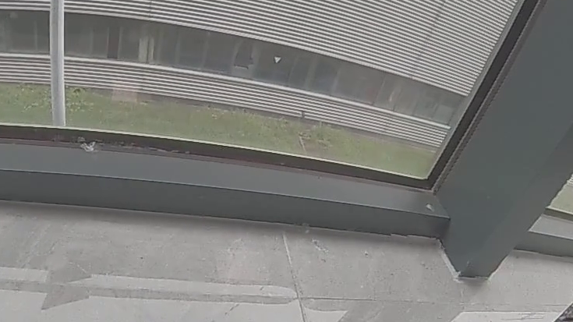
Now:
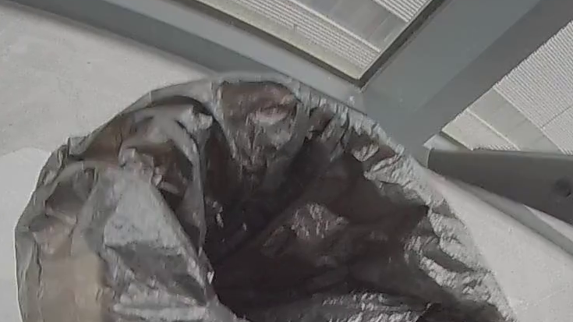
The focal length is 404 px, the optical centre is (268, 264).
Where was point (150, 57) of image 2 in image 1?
[205, 230]
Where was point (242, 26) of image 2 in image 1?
[291, 162]
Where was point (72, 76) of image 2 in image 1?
[128, 280]
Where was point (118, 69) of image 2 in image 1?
[176, 256]
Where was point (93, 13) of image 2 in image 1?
[129, 196]
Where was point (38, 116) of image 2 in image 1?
out of view
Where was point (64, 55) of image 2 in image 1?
[111, 256]
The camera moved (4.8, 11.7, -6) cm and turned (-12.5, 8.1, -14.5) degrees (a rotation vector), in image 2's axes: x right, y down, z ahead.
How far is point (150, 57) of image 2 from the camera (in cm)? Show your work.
In image 1: (205, 230)
Lens distortion: too large to triangulate
Depth ≈ 51.9 cm
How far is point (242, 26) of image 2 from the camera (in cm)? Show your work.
In image 1: (291, 162)
Lens distortion: too large to triangulate
Depth ≈ 57.7 cm
